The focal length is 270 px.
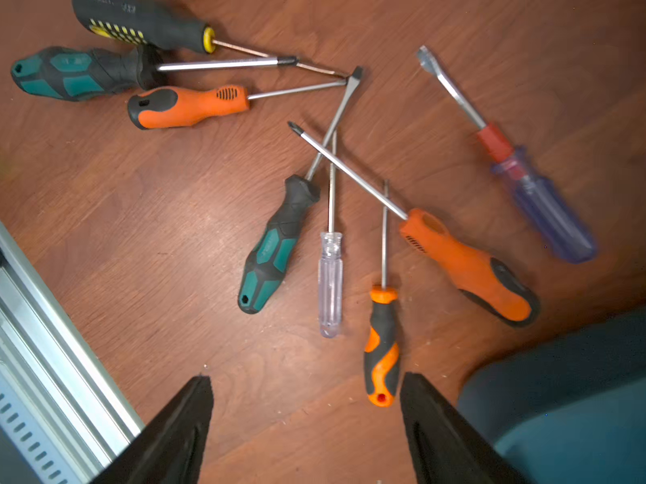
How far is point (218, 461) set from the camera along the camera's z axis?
24.4cm

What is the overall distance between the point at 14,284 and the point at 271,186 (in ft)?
0.834

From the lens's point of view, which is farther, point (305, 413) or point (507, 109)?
point (305, 413)

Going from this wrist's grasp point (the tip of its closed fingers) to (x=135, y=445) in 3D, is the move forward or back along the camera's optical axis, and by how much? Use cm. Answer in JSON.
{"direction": "back", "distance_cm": 3.1}

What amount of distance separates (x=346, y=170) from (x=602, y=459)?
0.900 ft

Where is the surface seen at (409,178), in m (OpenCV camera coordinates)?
(0.060, -0.042, 0.193)

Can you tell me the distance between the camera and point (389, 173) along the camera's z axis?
0.193 metres

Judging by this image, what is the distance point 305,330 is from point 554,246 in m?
0.181

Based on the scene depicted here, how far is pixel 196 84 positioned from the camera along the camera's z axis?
0.194m

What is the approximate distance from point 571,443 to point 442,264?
169mm

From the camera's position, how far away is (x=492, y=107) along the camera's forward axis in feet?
0.600

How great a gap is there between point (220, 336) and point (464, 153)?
0.226 metres

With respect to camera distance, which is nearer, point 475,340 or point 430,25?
point 430,25

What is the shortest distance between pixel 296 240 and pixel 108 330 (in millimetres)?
192

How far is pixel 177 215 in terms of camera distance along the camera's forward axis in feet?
0.692

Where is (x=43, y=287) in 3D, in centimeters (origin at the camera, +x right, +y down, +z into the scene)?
(-24.9, 3.8, 23.1)

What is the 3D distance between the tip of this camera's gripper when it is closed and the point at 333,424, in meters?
0.162

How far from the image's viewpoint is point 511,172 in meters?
0.179

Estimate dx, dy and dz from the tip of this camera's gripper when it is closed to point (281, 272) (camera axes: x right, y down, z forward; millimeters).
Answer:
(-25, -30, 91)

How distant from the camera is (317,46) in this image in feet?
0.603

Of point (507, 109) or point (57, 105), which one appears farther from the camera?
point (57, 105)

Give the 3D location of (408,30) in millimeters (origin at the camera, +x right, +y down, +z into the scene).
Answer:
(55, -129, 179)

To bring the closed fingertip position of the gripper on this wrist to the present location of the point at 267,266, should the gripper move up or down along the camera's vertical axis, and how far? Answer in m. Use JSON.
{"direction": "up", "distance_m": 0.035}

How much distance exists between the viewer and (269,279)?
183 millimetres

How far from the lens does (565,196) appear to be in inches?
7.41
